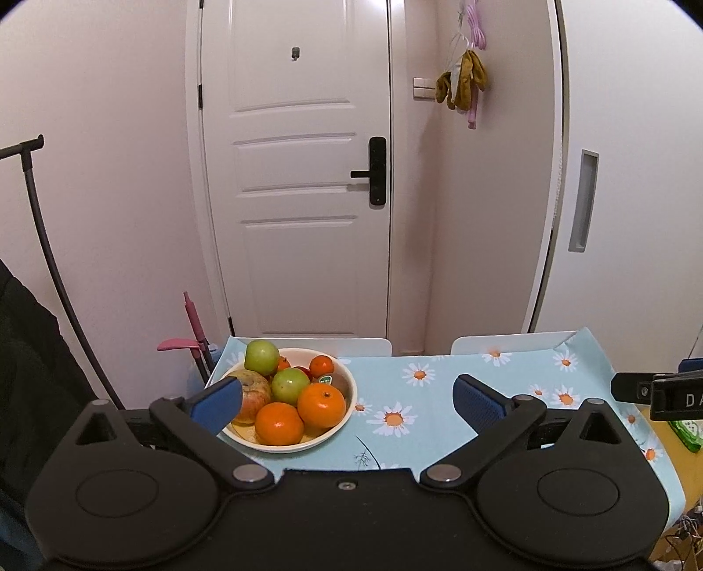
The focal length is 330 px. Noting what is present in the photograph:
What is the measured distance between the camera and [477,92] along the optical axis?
2.174 ft

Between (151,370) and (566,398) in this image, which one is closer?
(566,398)

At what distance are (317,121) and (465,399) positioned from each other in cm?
125.7

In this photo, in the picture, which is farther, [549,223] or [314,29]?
[314,29]

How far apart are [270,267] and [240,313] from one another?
297 mm

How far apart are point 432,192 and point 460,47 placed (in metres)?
0.626

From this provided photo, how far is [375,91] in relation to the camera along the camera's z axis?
106.0 cm

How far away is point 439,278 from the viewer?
128.8 cm

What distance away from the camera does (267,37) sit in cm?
94.4

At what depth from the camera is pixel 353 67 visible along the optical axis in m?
1.015

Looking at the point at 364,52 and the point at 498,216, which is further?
the point at 364,52

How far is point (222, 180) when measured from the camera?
122.9cm

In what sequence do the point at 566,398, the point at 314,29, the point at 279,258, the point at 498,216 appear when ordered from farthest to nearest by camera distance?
the point at 279,258 > the point at 314,29 > the point at 498,216 > the point at 566,398

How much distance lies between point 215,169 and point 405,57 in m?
0.890

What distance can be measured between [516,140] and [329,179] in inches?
32.06

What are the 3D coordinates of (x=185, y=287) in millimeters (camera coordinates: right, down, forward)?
(-655, -66, 1210)

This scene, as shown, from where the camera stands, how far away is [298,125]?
1.130 metres

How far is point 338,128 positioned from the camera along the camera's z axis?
1.136 m

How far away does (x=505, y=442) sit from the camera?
0.228 feet

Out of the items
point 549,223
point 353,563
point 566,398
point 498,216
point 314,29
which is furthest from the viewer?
point 314,29

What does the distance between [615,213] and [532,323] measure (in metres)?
0.304

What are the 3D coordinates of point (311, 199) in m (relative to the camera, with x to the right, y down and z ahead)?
(-0.148, -0.423, 1.272)

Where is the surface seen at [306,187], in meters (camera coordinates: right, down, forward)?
(-0.168, -0.467, 1.250)
